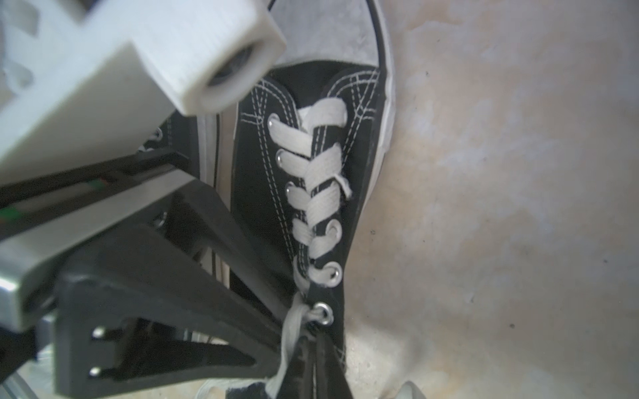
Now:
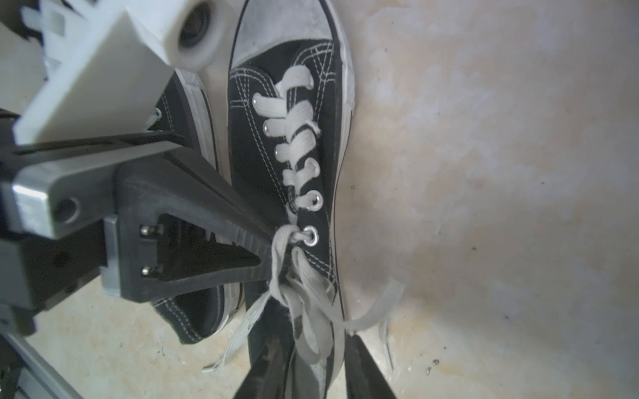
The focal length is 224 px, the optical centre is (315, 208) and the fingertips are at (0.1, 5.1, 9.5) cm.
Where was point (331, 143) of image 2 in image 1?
[361, 194]
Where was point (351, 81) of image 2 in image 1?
[391, 119]
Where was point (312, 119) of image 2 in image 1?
[341, 169]
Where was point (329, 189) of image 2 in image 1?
[347, 246]
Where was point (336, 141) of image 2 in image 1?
[363, 192]
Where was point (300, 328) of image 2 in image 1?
out of view
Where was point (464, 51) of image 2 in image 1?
[524, 87]
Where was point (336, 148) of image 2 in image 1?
[361, 199]
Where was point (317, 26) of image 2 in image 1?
[363, 47]
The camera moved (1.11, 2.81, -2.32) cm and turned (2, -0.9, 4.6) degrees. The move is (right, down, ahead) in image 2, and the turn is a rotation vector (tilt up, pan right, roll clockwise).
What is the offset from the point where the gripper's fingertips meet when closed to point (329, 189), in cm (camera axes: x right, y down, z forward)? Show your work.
In image 1: (347, 246)
Lens distortion: small
With the camera's turn undone = (347, 246) rotated by (-2, 0.9, -4.6) degrees = (354, 251)
Shift in y = 251 − 189 = 62 px
Pixels from centre = 251 − 208 = 43 px
Depth = (focal length × move down − pixels from centre × move ahead) / shift = (224 × 2.81 − 43 × (-2.32)) / 62 = (629.44 − (-99.76)) / 62 = 729.2 / 62 = 11.8 cm
Right of the camera = (x − centre x) × depth / focal length = (329 − 315) × 11.8 / 224 = 0.7 cm
Down from the camera = (y − centre y) × depth / focal length = (189 − 208) × 11.8 / 224 = -1.0 cm
From the fingertips = (right, down, depth) − fingertips = (0.7, -1.0, 11.8) − (0.1, 5.1, 9.5) = (0.6, -6.1, 2.3) cm
Is that point where the fingertips would close? no
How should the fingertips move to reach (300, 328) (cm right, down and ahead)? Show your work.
In image 1: out of view, so can't triangulate
Depth by eye ≈ 10.3 cm
Right of the camera ≈ -0.7 cm
Down from the camera ≈ 5.2 cm
From the fingertips = (right, down, depth) − fingertips = (-0.7, 5.2, 10.3) − (0.1, 5.1, 9.5) = (-0.8, 0.1, 0.8) cm
Is that point where the fingertips would close? maybe
